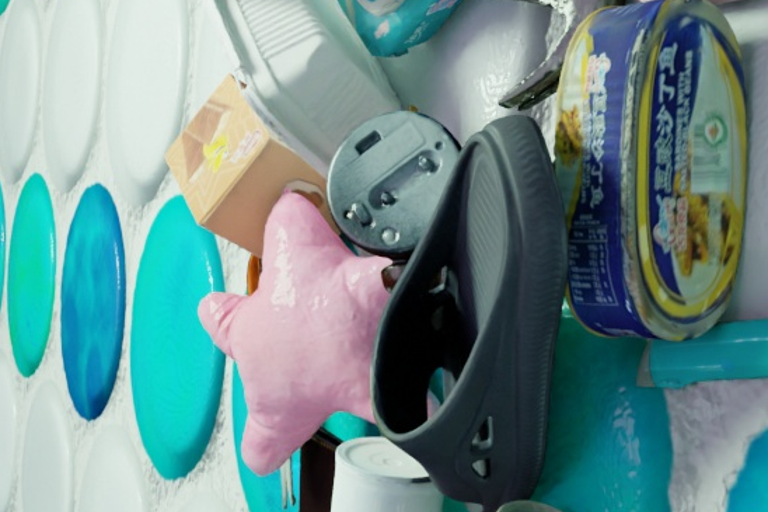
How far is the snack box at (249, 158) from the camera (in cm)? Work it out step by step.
Edges: (211, 93), (326, 218)
Physical size parallel to the image plane ≈ 11.5 cm
Apparent size = √((326 − 211)² + (218 − 93)²) = 170 px
Focal length ≈ 1290 px
Distance = focal length × physical size / apparent size = 1290 × 11.5 / 170 = 87.3 cm
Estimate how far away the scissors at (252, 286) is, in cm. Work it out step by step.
Edges: (251, 255), (290, 507)
Physical size parallel to the image plane ≈ 18.6 cm
Apparent size = √((290 − 251)² + (507 − 255)²) = 255 px
Distance = focal length × physical size / apparent size = 1290 × 18.6 / 255 = 94.1 cm
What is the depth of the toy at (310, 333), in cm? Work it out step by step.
Edges: (282, 193), (282, 466)
Physical size parallel to the image plane ≈ 17.1 cm
Apparent size = 466 − 193 = 273 px
Distance = focal length × physical size / apparent size = 1290 × 17.1 / 273 = 80.8 cm
